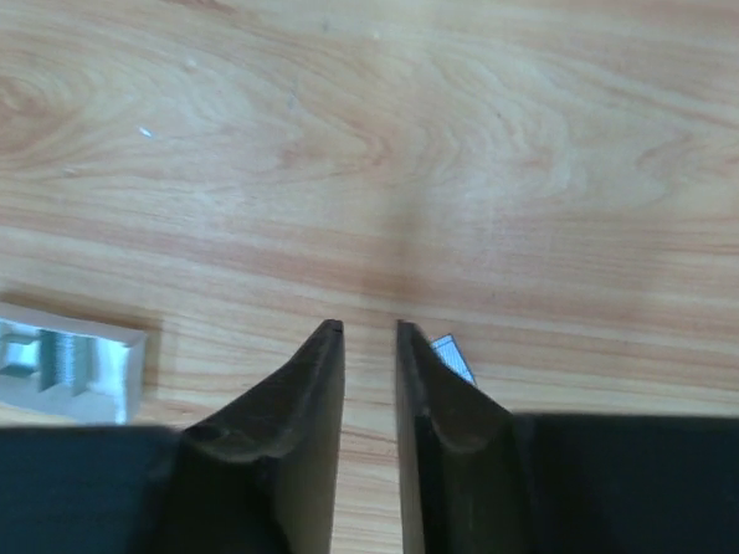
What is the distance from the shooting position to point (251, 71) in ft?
0.512

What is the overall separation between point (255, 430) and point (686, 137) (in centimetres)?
15.3

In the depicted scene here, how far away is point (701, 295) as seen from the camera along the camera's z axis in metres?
0.172

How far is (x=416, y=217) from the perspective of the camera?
16.7 centimetres

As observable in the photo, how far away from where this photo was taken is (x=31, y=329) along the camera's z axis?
0.176 metres

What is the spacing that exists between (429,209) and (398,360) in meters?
0.049

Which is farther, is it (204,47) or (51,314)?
(51,314)

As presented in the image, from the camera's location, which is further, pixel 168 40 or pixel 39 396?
pixel 39 396

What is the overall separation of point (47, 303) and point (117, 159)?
0.183ft

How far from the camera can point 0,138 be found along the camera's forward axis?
0.533 feet

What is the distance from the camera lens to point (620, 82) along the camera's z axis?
15.5cm

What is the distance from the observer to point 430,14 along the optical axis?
0.151 m

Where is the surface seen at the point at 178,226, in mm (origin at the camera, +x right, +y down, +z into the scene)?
(-61, -16, 169)

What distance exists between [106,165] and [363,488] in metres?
0.141

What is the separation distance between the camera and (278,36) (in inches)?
6.04

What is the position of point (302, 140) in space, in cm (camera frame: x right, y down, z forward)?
(-2.0, -4.1, 16.1)

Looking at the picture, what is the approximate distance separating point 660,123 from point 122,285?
6.93 inches

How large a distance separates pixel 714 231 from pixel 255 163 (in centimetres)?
14.6

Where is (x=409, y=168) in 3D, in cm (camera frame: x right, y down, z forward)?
(1.2, -3.3, 16.3)

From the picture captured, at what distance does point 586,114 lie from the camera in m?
0.158
